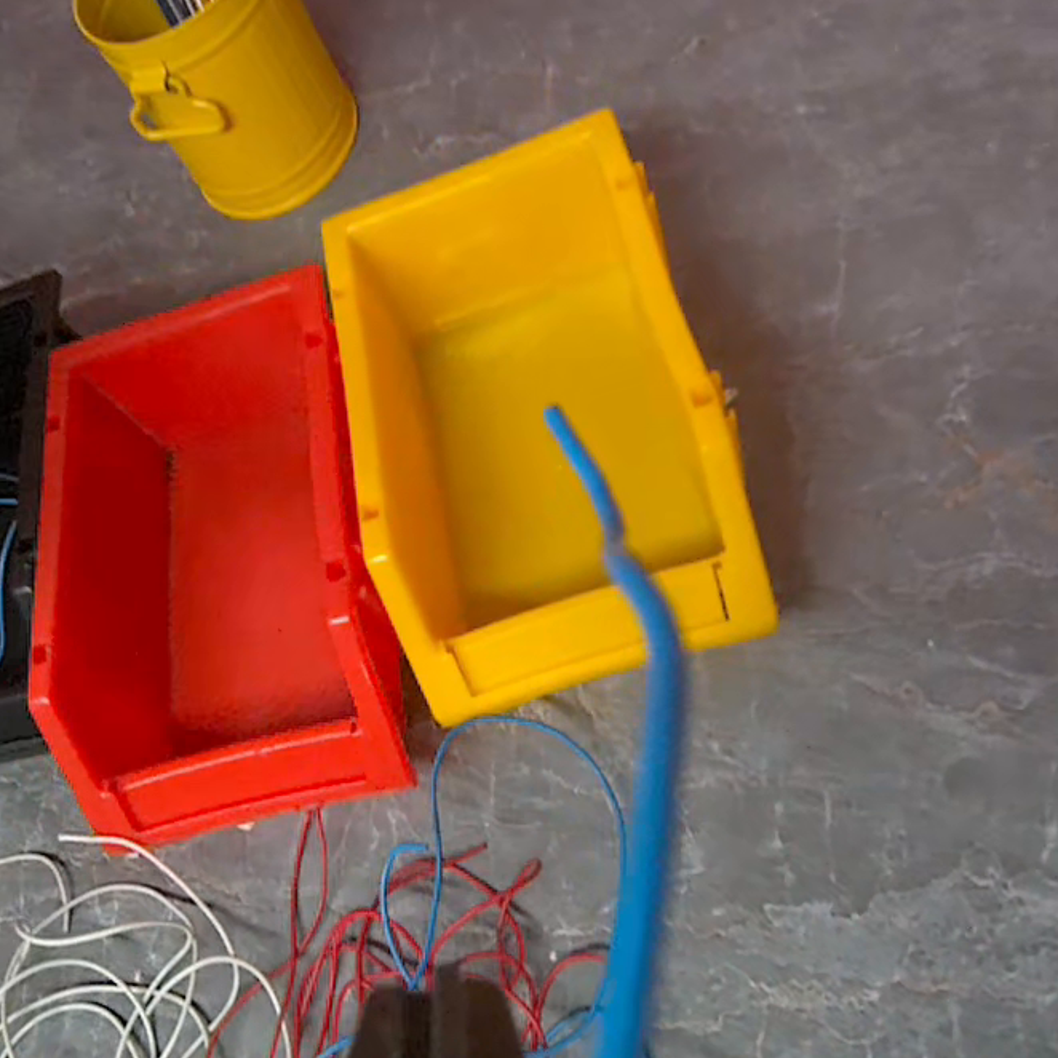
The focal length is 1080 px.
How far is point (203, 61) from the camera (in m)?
0.466
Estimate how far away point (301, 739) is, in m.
0.370
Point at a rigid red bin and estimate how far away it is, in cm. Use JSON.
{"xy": [211, 689], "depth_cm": 43.7}
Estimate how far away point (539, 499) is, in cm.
42.6
